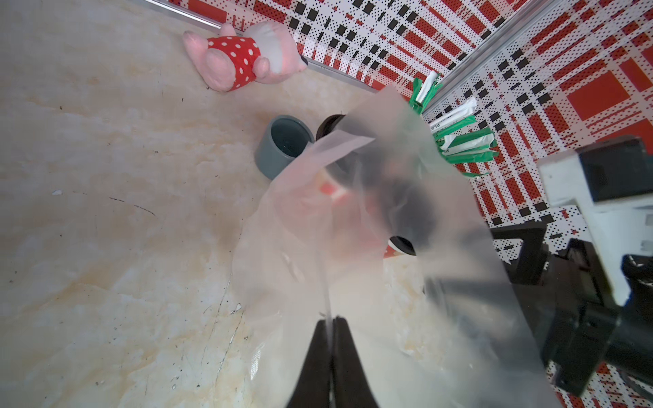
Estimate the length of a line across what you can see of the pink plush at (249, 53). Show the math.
Actual span ≈ 17.0 cm
Edge pixels: (193, 62), (295, 46)
Span in pixels = √((295 − 193)² + (62 − 46)²) = 103 px
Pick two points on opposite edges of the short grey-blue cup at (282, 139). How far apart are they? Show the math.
Actual span ≈ 9.6 cm
Edge pixels: (256, 164), (302, 122)
Span in pixels = √((302 − 256)² + (164 − 122)²) = 62 px
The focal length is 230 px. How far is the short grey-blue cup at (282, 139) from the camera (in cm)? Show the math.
Distance from the camera = focal length × actual span / span in pixels = 230 × 9.6 / 62 = 35.6 cm
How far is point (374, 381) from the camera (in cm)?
31.5
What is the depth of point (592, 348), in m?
0.131
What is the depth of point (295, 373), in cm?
27.8
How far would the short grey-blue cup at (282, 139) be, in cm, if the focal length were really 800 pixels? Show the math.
Distance from the camera = focal length × actual span / span in pixels = 800 × 9.6 / 62 = 123.9 cm
